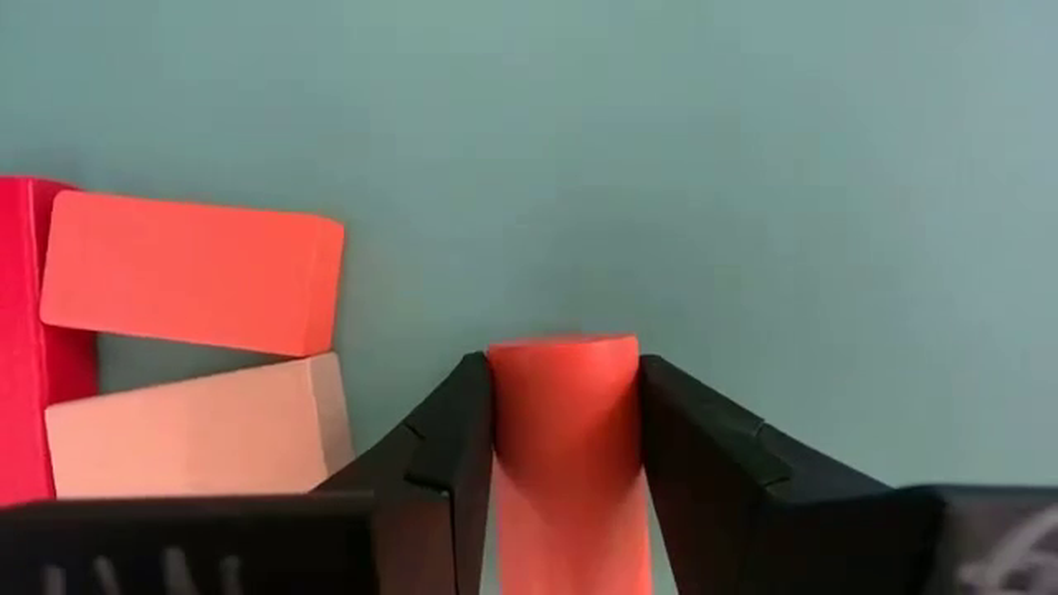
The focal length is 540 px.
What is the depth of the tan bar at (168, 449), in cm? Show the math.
True size: about 6.2 cm
Opposite edges: (54, 471), (346, 416)
Size in pixels = sqrt((346 - 54)^2 + (471 - 416)^2) = 297 px
Distance = focal length * true size / size in pixels = 540 * 6.2 / 297 = 11.3 cm
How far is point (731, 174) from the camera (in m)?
0.122
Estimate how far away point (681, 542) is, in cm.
8.4
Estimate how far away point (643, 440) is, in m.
0.098
